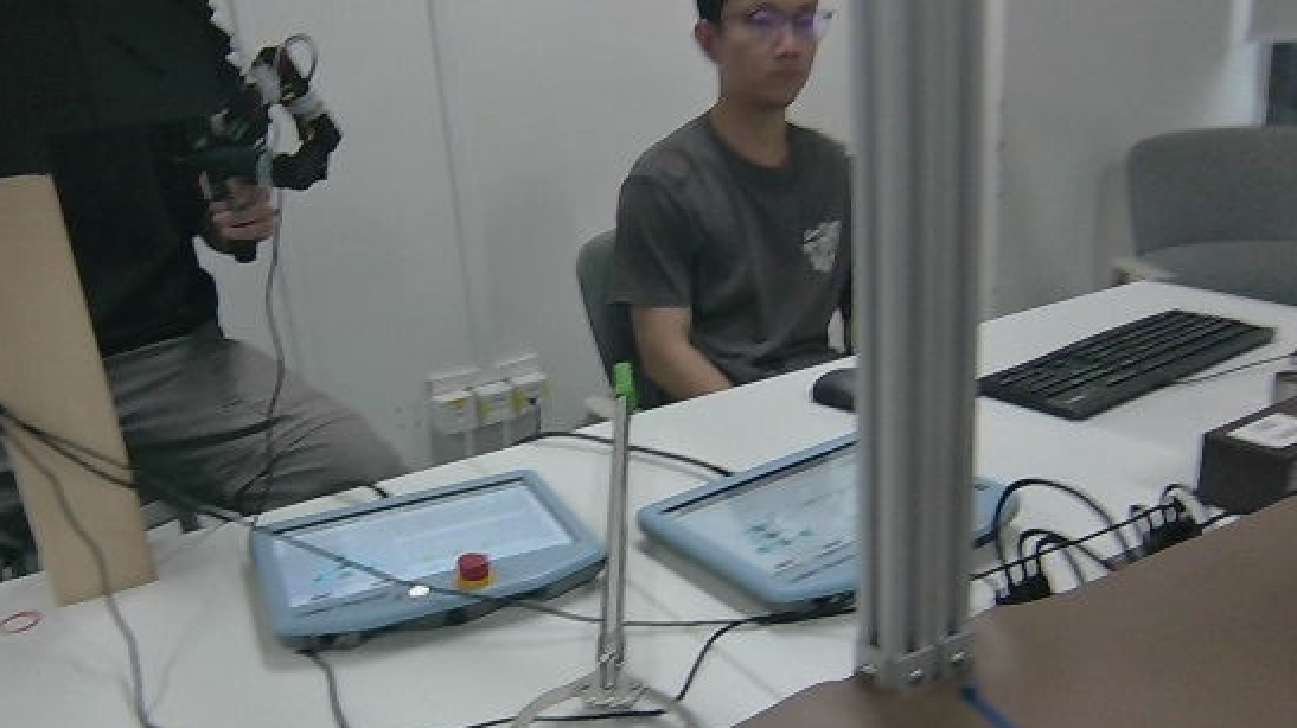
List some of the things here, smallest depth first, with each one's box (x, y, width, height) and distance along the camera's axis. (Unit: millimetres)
black rectangular box: [1197, 398, 100, 117]; 983 mm
blue teach pendant tablet: [638, 434, 365, 173]; 991 mm
blue teach pendant tablet: [251, 470, 354, 177]; 1007 mm
black keyboard: [979, 311, 294, 109]; 1318 mm
gray office chair: [576, 230, 88, 178]; 1790 mm
white wall socket: [427, 365, 54, 33]; 2525 mm
white wall socket: [493, 353, 48, 26]; 2592 mm

